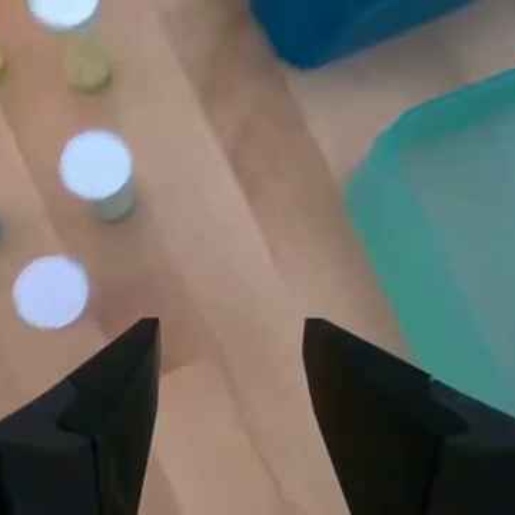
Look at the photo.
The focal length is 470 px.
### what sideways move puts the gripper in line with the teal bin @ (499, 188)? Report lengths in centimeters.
right 15.5 cm

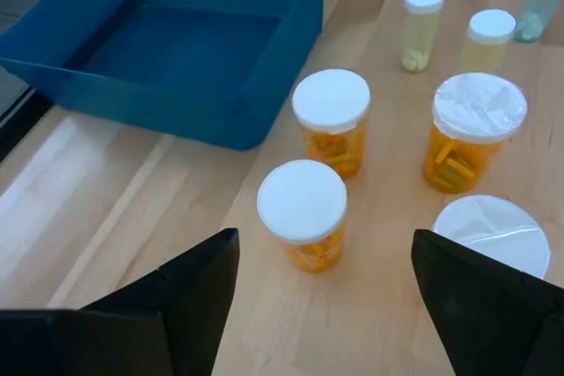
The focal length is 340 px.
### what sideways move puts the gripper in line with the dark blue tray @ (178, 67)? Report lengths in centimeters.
left 12.8 cm

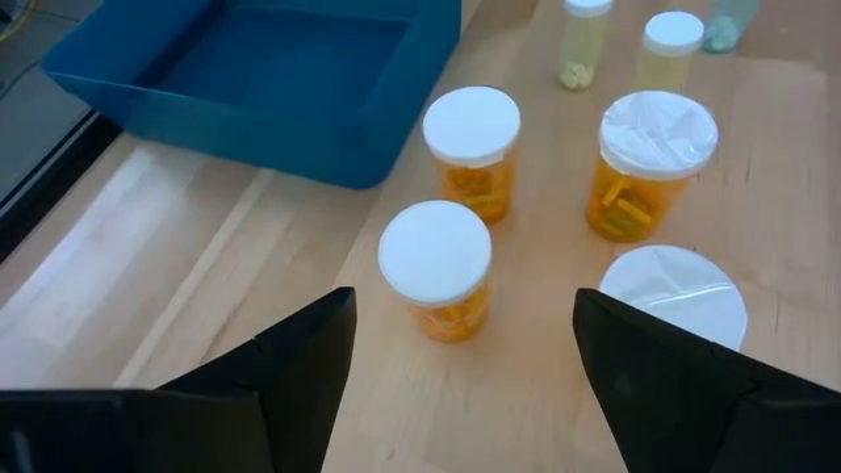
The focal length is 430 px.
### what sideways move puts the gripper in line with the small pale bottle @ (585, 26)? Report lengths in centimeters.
right 8.3 cm

